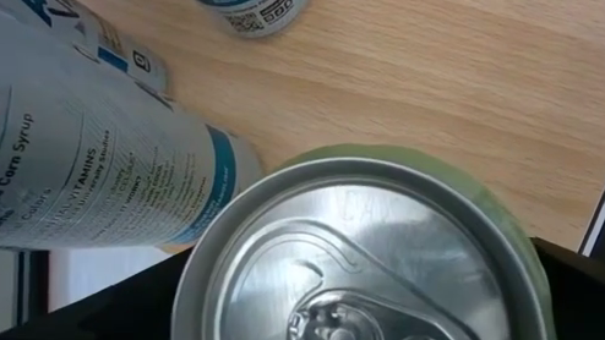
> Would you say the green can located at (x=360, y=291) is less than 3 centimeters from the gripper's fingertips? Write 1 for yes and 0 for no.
0
